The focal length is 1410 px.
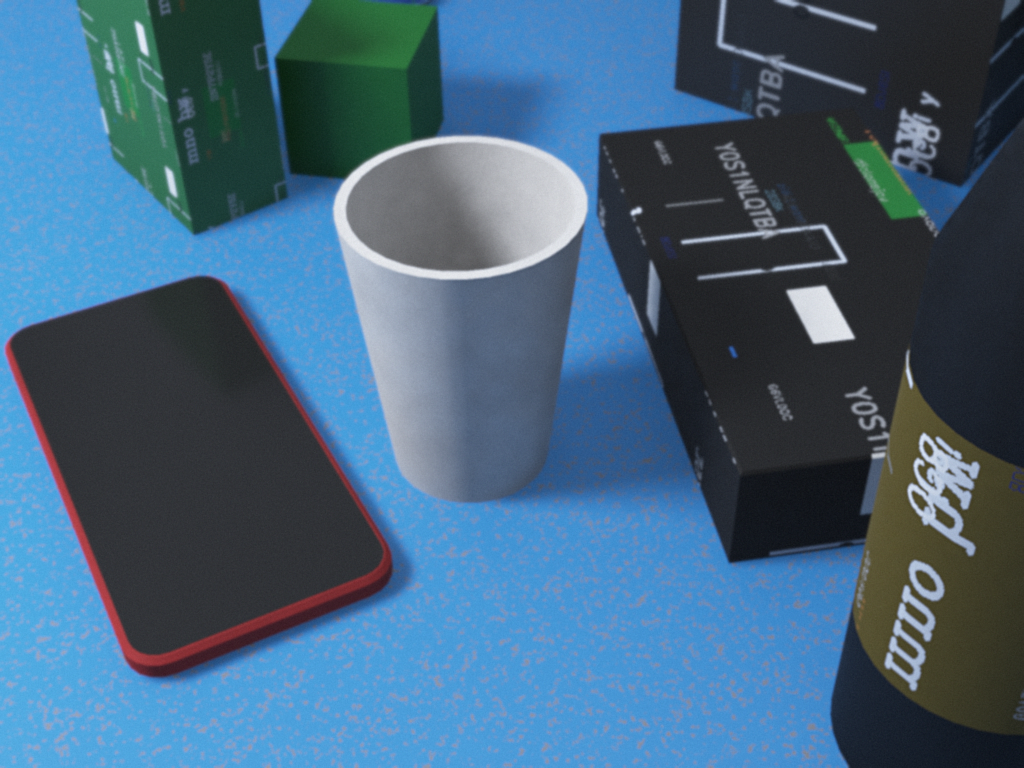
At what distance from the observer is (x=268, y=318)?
1.556 ft

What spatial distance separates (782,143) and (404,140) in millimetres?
138

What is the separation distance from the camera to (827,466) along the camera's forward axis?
14.54 inches

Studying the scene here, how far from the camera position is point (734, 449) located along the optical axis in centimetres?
37.2

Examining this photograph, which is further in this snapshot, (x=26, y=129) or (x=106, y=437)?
(x=26, y=129)

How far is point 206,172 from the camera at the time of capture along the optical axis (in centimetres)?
49.9

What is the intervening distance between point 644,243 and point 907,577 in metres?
0.180

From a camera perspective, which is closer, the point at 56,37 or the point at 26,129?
the point at 26,129

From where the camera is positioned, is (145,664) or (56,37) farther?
(56,37)

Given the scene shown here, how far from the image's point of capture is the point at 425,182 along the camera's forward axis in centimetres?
39.4

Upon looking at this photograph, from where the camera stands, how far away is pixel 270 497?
40.0 centimetres

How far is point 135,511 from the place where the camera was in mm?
396

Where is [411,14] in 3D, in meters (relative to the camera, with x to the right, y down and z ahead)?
(-0.038, -0.140, 0.533)

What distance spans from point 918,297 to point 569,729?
170 mm

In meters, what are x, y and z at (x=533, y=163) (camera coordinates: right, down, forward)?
(0.006, -0.060, 0.386)

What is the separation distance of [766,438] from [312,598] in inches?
5.02

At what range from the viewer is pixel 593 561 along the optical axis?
1.282 ft
